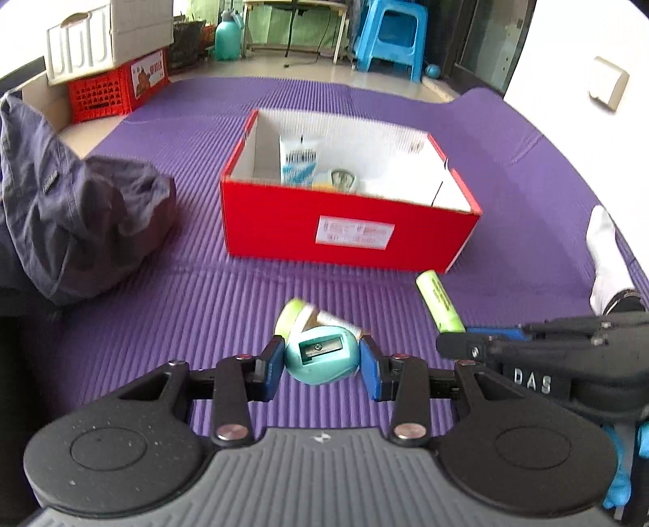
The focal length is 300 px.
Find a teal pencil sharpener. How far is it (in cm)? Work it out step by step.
Location: (323, 354)
Opposite edges: (315, 327), (327, 382)
Span in the image = √((327 − 315)² + (382 − 327)²) = 56 px
True span ≈ 2.7 cm
Depth = focal length × true span ÷ span in the image = 300 × 2.7 ÷ 56 = 14.5 cm
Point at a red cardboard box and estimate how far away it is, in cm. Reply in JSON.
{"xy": [269, 220], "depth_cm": 30.6}
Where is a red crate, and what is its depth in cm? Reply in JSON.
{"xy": [120, 90], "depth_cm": 59.7}
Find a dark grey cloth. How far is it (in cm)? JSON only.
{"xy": [80, 223], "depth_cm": 20.7}
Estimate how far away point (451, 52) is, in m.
1.130
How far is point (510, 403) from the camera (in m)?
0.063
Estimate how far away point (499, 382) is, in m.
0.077
